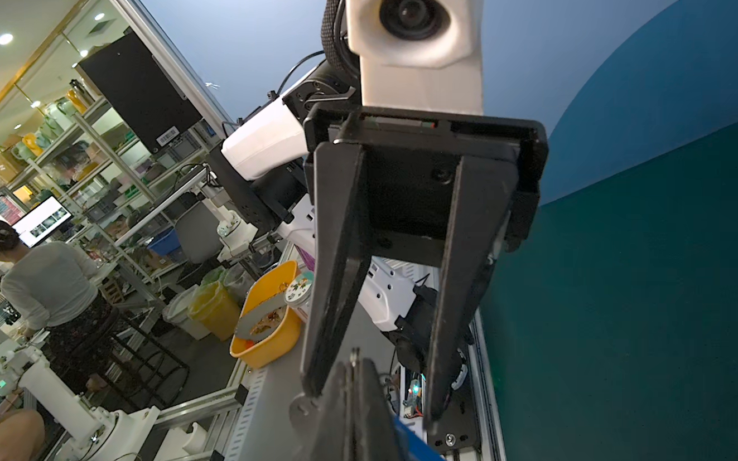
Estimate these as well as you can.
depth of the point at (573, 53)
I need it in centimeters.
approximately 61.2 centimeters
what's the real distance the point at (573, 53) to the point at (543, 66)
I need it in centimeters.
approximately 4.7 centimeters
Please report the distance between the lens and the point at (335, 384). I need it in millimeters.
approximately 86 millimeters
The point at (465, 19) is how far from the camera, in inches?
approximately 3.5 inches
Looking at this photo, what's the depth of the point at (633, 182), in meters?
approximately 0.645 meters
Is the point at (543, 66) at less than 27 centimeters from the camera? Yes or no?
no
